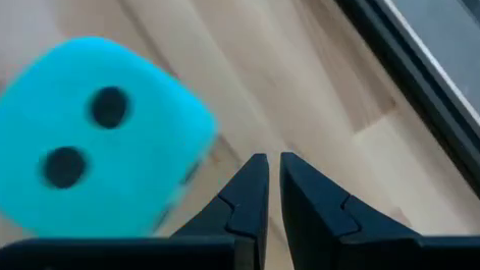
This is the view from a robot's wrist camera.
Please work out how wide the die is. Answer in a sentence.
I'd say 8.1cm.
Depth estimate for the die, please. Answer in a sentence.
It's 13.2cm away.
